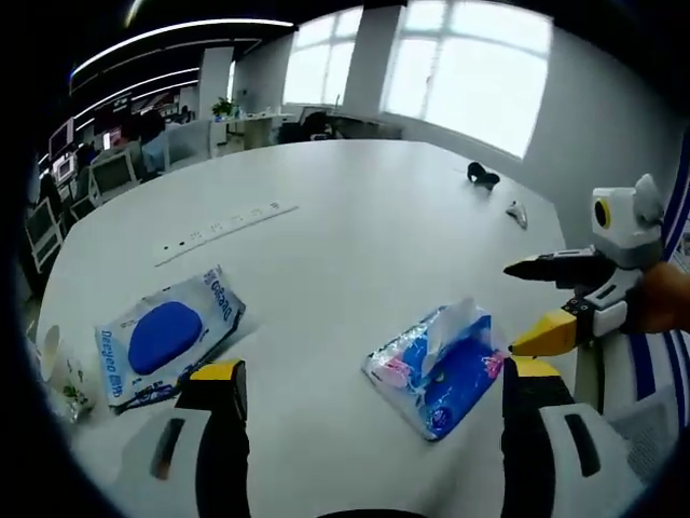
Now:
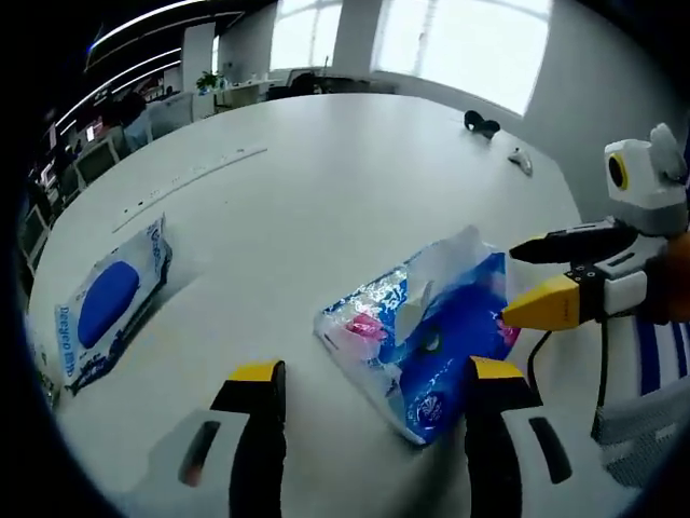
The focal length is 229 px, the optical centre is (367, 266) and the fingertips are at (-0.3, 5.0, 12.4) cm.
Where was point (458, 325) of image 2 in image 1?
[457, 365]
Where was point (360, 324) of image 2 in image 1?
[395, 363]
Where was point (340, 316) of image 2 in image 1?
[381, 358]
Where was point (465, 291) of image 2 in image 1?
[462, 343]
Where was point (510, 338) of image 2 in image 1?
[493, 373]
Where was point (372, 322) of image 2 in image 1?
[403, 362]
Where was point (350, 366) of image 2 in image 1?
[389, 392]
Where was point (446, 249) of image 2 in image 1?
[450, 315]
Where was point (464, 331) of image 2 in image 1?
[460, 369]
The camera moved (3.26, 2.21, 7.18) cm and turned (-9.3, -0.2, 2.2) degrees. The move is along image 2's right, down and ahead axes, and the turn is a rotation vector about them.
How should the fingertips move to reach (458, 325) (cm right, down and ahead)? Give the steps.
Same point in image 1: (457, 365)
Lens distortion: too large to triangulate
Depth ≈ 14.1 cm
Right of the camera ≈ 6.1 cm
Down from the camera ≈ 3.9 cm
Offset = (right, down, depth) − fingertips = (6.1, 3.9, 14.1) − (-0.3, 5.0, 12.4) = (6.4, -1.1, 1.7) cm
Between the fingers? no
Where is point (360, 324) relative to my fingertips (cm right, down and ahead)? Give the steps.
Same point in image 1: (395, 363)
Lens distortion: too large to triangulate
Depth ≈ 13.8 cm
Right of the camera = (x − centre x) × depth / focal length = (360 − 367) × 13.8 / 229 = -0.4 cm
Down from the camera = (y − centre y) × depth / focal length = (324 − 266) × 13.8 / 229 = 3.5 cm
Offset = (right, down, depth) − fingertips = (-0.4, 3.5, 13.8) − (-0.3, 5.0, 12.4) = (-0.1, -1.5, 1.4) cm
Between the fingers? maybe
